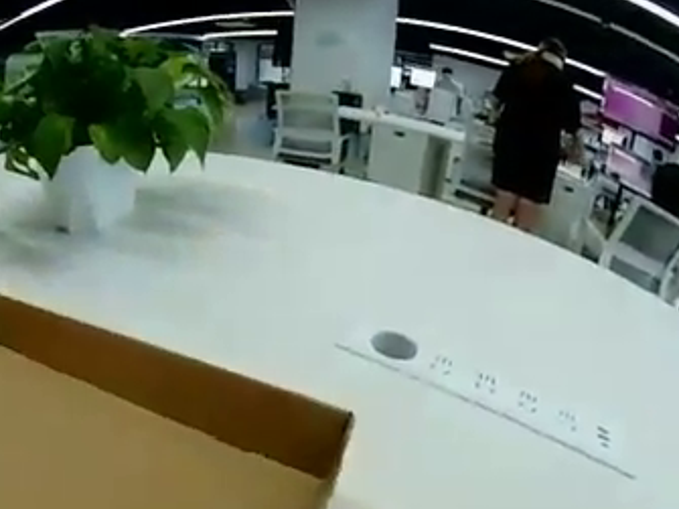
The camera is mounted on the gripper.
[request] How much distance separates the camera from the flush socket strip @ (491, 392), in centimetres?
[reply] It's roughly 34 centimetres from the lens.
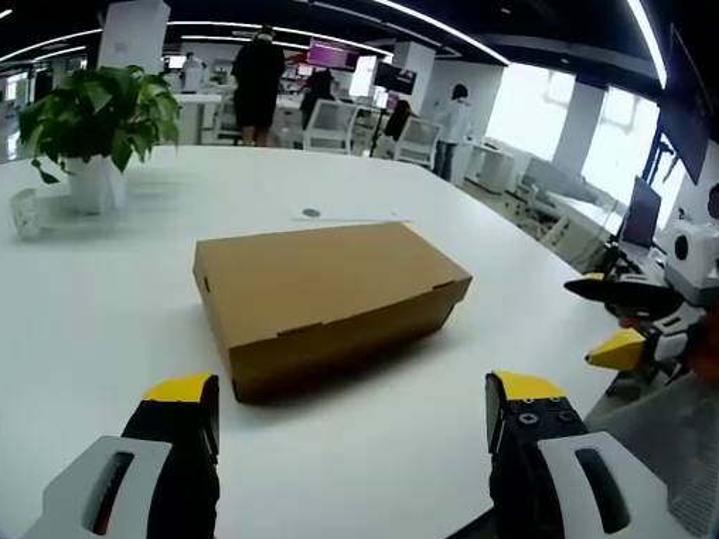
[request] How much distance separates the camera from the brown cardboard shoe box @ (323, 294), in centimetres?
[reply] It's roughly 28 centimetres from the lens.
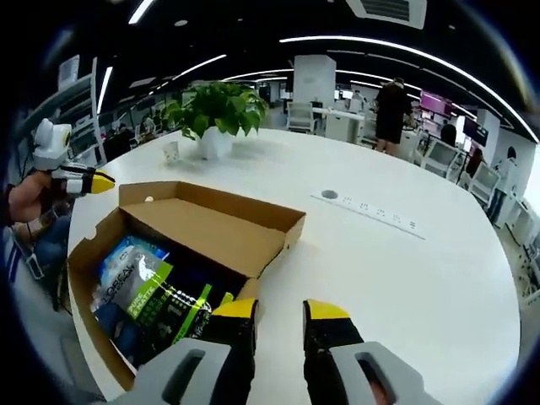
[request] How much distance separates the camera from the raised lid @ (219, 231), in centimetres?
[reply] It's roughly 24 centimetres from the lens.
